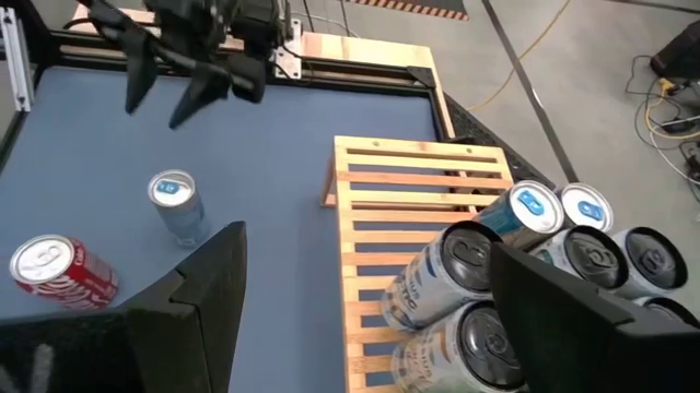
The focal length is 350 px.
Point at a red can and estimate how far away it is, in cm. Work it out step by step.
Pixel: (59, 272)
Opposite edges: (17, 251), (115, 292)
Size in pixels = √((115 - 17)² + (292 - 251)²) = 106 px
Actual size ≈ 11.9 cm
Distance = focal length · actual size / size in pixels = 350 · 11.9 / 106 = 39.3 cm
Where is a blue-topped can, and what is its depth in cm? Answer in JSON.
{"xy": [173, 194], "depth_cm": 41.2}
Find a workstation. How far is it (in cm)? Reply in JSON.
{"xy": [264, 154], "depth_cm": 62.2}
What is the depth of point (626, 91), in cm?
252.9
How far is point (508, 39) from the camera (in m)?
2.520
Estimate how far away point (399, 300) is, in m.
0.314
